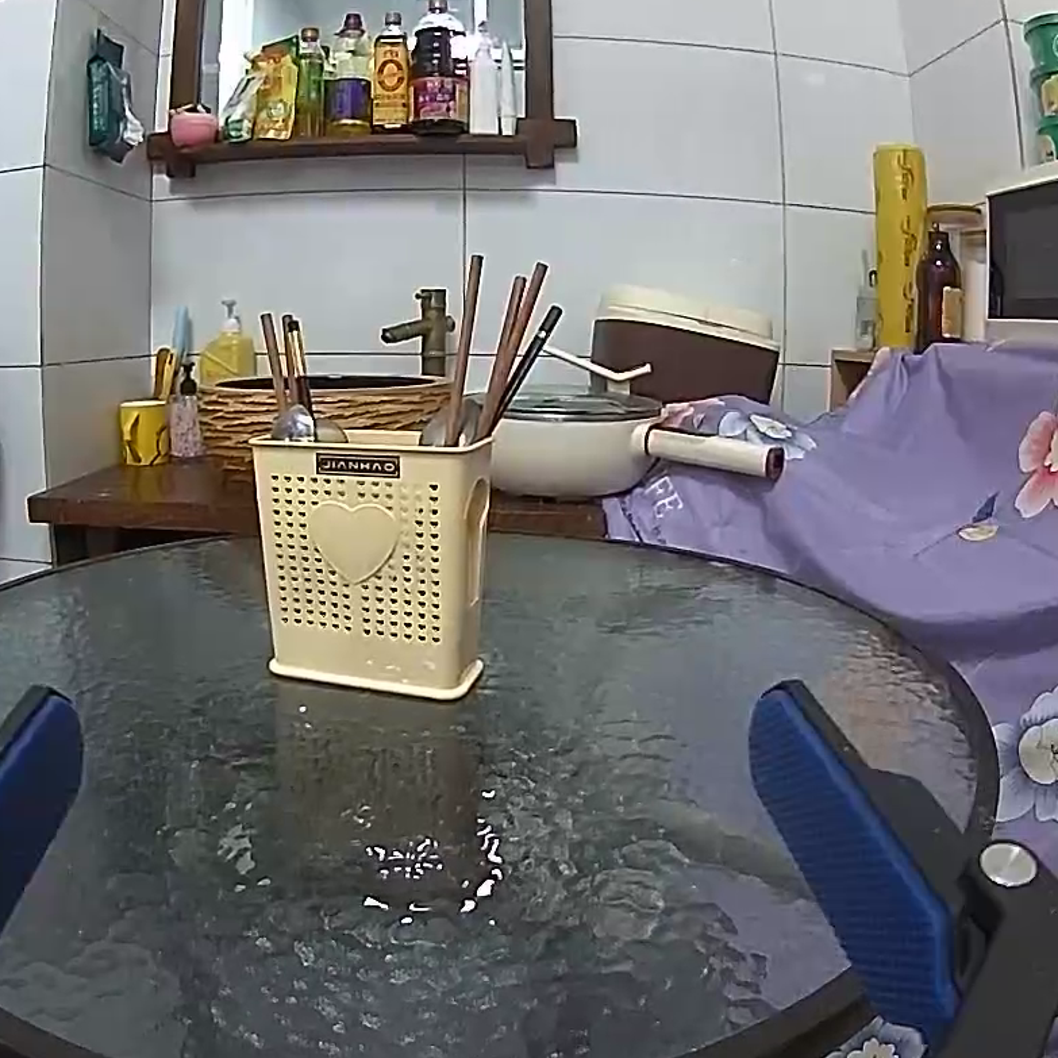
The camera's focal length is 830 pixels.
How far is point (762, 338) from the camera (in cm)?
123.8
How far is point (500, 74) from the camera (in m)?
1.347
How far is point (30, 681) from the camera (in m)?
0.502
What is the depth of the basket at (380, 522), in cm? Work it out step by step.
Physical size ≈ 13.8 cm
Edges: (264, 558), (481, 568)
Apparent size = √((481 - 264)² + (568 - 558)²) = 217 px
Distance = focal length × physical size / apparent size = 830 × 13.8 / 217 = 52.8 cm
